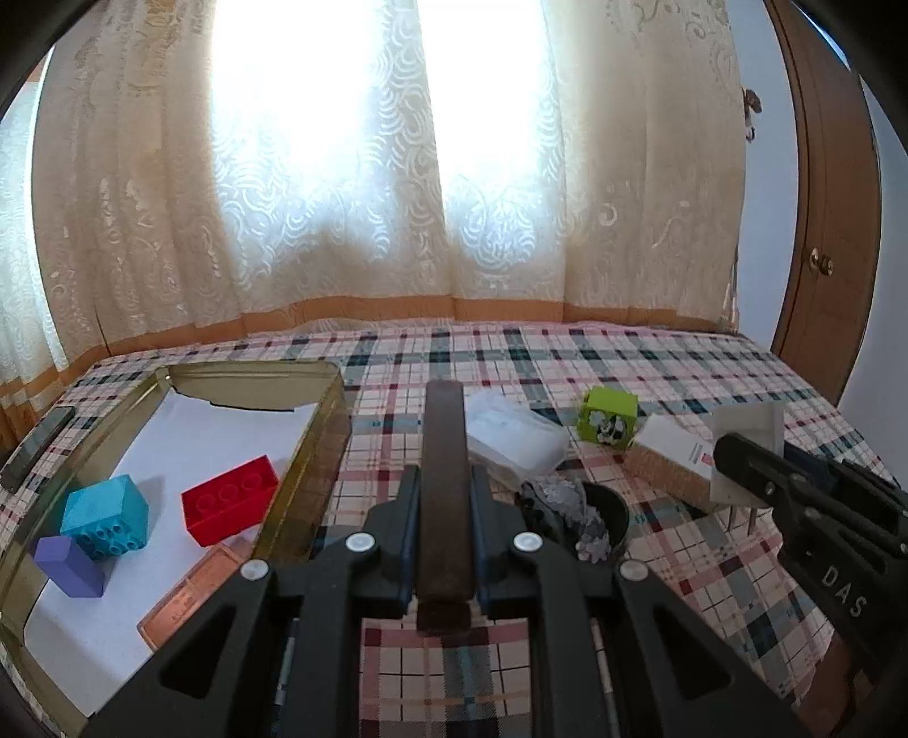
Q1. Is the dark brown bar wider than a width of 1 inch?
A: No
B: Yes
A1. A

Q2. does moving the dark brown bar to the green cube @ (606, 419) mean bringing it closer to the camera or farther from the camera?
A: farther
B: closer
A2. A

Q3. In relation to the green cube @ (606, 419), is the dark brown bar right or left in the image?
A: right
B: left
A3. B

Q4. which way does the green cube @ (606, 419) move in the image to get to the dark brown bar, up or down?
A: down
B: up
A4. A

